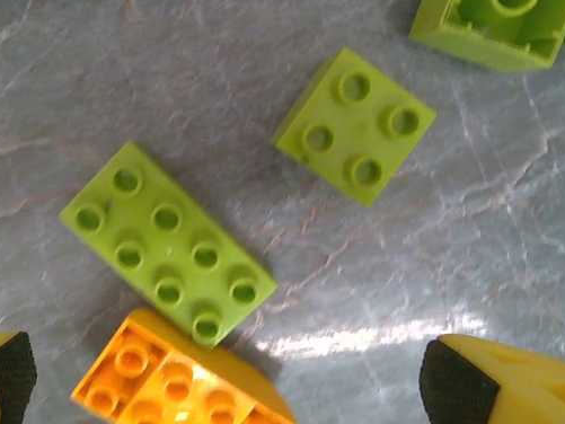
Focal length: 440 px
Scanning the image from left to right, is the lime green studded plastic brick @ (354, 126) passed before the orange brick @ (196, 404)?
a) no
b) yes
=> a
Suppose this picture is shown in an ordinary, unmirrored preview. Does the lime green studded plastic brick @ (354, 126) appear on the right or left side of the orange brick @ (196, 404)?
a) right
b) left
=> a
